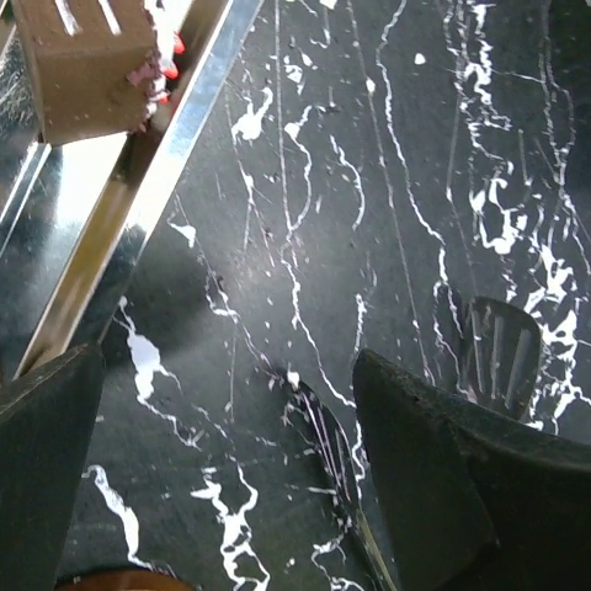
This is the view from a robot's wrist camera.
Is the brown cake at pixel (99, 54) inside 5.7 centimeters of the manipulator's finger tips? (Y/N)
N.

